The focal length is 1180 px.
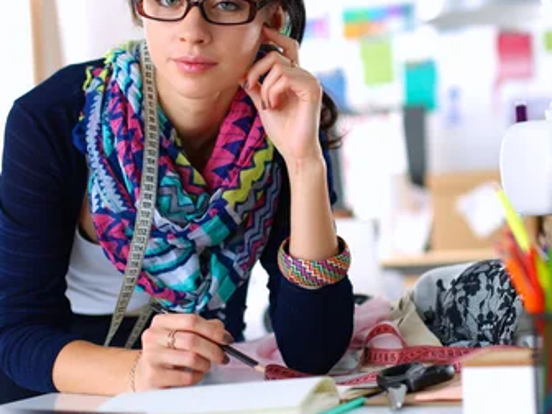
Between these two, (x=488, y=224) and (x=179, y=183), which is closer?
(x=179, y=183)

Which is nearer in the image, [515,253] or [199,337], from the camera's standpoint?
[515,253]

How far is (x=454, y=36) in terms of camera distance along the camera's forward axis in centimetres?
488

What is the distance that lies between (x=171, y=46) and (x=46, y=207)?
0.27 metres

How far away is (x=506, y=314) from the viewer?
153 centimetres

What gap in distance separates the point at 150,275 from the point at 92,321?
138 millimetres

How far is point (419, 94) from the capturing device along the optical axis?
16.1 ft

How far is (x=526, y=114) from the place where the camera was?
163 centimetres

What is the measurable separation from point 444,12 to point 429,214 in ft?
3.68

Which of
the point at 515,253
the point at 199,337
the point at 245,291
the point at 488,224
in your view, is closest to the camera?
the point at 515,253

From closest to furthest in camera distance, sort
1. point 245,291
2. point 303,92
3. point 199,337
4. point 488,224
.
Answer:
point 199,337, point 303,92, point 245,291, point 488,224

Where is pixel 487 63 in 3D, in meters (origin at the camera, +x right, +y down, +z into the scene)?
(0.87, -0.59, 4.82)

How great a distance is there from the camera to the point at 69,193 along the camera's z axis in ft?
5.47

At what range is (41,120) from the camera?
1642 millimetres

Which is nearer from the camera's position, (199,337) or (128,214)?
(199,337)

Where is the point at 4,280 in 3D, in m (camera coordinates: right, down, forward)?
(-0.36, 0.10, 1.57)

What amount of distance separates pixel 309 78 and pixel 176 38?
20 centimetres

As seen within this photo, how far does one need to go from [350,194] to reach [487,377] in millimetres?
3957

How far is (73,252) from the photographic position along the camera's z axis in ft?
5.67

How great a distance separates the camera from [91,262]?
5.68ft

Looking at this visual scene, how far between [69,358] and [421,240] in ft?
11.1

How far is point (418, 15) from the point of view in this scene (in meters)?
4.91

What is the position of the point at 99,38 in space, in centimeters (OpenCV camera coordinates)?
(-79, -75, 532)
